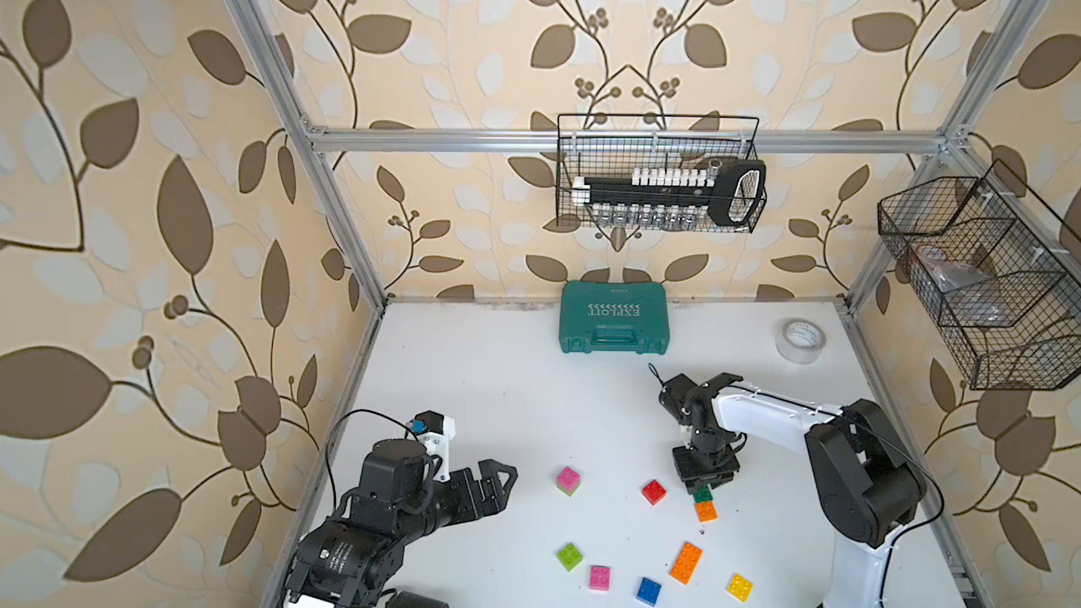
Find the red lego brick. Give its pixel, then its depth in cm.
(653, 491), 90.4 cm
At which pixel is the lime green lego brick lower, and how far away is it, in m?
(569, 556), 0.837 m
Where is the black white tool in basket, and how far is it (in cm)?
(730, 192), 84.9 cm
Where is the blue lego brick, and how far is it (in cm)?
(648, 590), 80.2 cm
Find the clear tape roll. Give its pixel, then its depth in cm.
(798, 340), 114.3 cm
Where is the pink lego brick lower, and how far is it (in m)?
(600, 576), 0.815 m
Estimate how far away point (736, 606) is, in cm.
80.5
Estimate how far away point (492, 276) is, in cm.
120.4
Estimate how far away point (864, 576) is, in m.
0.57
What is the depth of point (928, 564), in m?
0.84
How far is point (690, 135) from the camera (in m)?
0.92
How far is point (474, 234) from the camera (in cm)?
111.8
